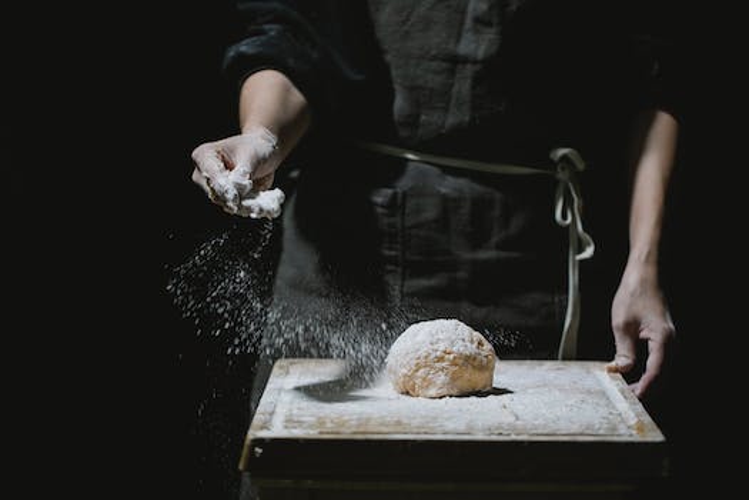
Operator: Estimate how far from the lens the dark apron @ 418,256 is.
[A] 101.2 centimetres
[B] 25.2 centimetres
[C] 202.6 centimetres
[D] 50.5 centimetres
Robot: C
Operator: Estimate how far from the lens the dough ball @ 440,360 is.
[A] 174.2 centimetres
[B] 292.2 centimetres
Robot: A
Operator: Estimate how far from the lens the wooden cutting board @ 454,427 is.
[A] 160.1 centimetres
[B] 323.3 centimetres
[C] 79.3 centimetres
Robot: A
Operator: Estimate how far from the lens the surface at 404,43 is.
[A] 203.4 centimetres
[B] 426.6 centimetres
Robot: A
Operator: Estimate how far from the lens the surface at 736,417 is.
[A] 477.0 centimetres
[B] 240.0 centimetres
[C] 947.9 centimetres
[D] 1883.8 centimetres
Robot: B
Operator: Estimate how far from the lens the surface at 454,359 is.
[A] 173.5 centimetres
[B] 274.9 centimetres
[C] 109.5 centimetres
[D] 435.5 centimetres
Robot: A
